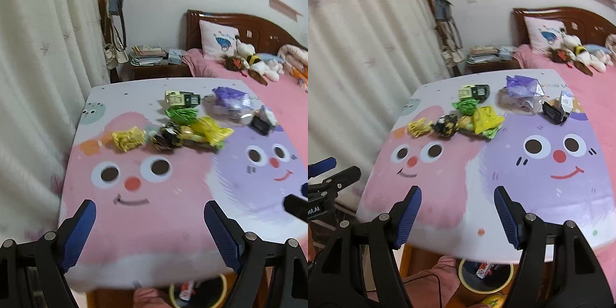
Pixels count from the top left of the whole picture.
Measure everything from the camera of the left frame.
the small dark-and-cream box at [182, 99] z distance from camera = 45cm.
range to the purple bag at [231, 99] = 42cm.
the green wrapper at [181, 113] observed depth = 43cm.
the yellow wrapper at [128, 138] z distance from camera = 39cm.
camera depth of the yellow bag at [211, 131] = 37cm.
range the spot at [277, 151] to the dark crumpled wrapper at [166, 138] = 33cm.
range delta the spot at [97, 34] minus the spot at [277, 151] = 43cm.
viewer distance to the table at [142, 234] = 29cm.
